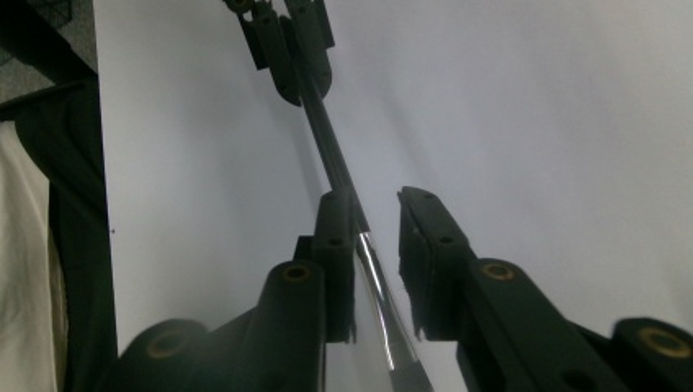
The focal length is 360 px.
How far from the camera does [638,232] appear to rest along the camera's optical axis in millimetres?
169

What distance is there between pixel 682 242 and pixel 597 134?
0.06 metres

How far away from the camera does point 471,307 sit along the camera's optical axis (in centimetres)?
6.3

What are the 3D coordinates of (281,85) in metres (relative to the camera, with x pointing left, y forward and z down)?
(0.026, 0.147, -0.045)

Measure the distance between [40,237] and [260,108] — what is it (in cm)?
19.9

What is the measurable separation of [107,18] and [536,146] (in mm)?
262

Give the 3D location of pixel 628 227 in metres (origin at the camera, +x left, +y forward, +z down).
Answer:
(-0.137, 0.170, 0.016)

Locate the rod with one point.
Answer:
[330,147]

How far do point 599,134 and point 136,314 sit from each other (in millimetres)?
256

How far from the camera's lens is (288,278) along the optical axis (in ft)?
0.22

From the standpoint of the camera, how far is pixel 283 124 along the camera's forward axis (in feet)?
0.64

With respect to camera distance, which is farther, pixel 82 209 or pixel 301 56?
pixel 82 209

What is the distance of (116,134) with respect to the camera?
20.4cm

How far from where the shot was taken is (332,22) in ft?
0.66

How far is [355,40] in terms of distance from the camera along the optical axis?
0.20 metres

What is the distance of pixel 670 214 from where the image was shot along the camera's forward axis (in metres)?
0.17

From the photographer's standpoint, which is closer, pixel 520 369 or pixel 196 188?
pixel 520 369

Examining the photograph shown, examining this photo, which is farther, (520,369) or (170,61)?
(170,61)
